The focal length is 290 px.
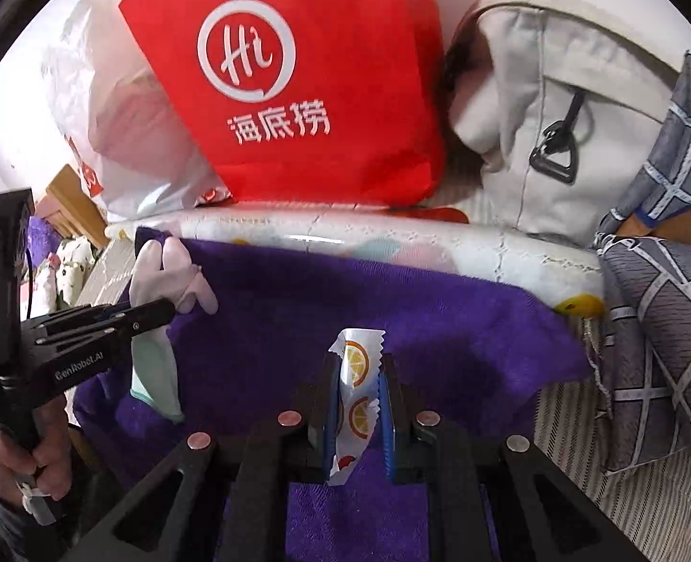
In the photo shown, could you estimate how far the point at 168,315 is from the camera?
18.4cm

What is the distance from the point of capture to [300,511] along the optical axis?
130 mm

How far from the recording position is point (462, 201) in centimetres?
23.4

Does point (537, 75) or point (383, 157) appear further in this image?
point (383, 157)

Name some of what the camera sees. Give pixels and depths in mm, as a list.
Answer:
- beige backpack (567,120): 119 mm
- small white sachet (355,392): 109 mm
- purple towel (267,345): 195 mm

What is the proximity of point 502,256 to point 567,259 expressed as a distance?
0.044 m

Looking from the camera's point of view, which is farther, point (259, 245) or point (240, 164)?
point (240, 164)

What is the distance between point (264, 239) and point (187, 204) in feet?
0.554

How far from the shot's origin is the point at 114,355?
12.0cm

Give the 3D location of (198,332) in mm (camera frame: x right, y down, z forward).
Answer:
(-120, 41, 216)

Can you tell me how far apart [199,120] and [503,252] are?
0.884 feet

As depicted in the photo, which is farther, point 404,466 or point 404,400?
point 404,400

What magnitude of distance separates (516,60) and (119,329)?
292 millimetres

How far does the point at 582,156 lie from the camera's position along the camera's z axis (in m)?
0.123

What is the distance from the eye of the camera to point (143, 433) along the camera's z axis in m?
0.177

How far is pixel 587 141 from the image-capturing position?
0.381 feet

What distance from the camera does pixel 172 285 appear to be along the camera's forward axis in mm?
187

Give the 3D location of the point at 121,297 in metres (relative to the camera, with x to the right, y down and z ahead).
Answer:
(-0.225, 0.015, 0.232)
